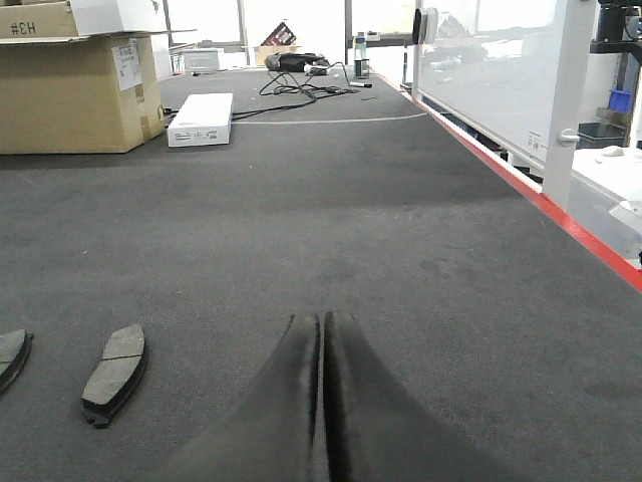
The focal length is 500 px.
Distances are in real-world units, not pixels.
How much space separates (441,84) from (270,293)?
3.877 ft

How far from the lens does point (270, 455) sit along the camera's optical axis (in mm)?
67

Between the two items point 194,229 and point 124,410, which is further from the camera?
point 194,229

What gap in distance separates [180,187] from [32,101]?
480 millimetres

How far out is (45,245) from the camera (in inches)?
25.79

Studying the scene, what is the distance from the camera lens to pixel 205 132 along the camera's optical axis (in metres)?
1.171

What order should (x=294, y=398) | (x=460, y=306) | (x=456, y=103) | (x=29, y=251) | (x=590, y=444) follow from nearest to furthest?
1. (x=294, y=398)
2. (x=590, y=444)
3. (x=460, y=306)
4. (x=29, y=251)
5. (x=456, y=103)

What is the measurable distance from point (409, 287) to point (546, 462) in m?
0.228

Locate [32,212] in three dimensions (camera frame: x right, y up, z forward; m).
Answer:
(-0.446, 0.021, 0.778)

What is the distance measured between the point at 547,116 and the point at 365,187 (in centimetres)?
30.8

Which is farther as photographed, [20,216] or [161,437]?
[20,216]

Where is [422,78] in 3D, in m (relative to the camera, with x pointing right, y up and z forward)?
(0.369, 0.524, 1.772)

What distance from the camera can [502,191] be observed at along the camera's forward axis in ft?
2.620

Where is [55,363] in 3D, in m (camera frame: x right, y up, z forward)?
(-0.223, -0.116, 0.423)

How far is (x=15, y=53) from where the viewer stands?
41.04 inches

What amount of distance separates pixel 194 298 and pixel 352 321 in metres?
0.419

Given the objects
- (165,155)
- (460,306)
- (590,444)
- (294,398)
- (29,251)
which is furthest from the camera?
(165,155)

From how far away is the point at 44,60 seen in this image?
104.7 centimetres

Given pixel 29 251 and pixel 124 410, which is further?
pixel 29 251

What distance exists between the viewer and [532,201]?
0.748 m

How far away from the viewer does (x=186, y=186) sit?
881 millimetres

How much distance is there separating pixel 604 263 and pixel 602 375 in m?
0.209

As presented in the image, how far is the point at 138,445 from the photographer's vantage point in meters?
0.338
